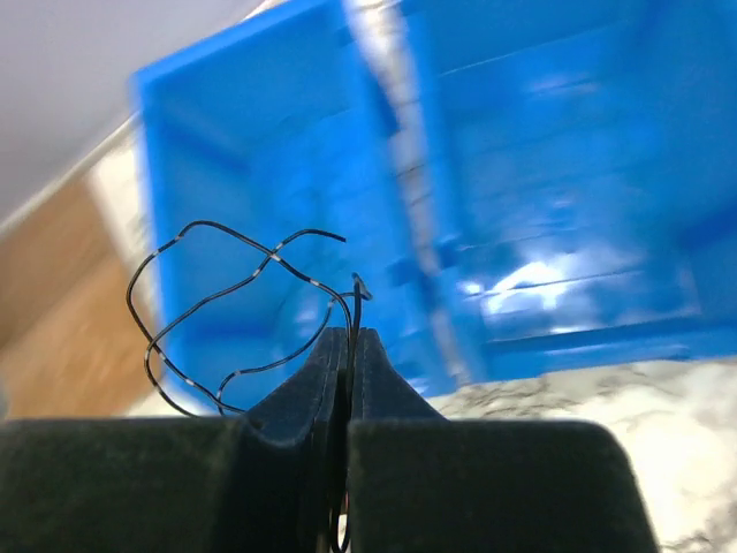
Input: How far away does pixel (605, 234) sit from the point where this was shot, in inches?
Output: about 11.5 inches
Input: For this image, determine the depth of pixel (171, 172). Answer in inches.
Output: about 11.4 inches
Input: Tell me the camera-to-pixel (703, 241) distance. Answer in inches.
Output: about 9.8 inches
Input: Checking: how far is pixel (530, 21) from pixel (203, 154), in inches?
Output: about 9.6 inches
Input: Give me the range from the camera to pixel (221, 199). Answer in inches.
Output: about 13.3 inches
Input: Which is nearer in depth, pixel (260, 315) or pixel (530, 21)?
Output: pixel (530, 21)
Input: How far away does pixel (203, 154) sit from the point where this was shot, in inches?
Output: about 13.0 inches
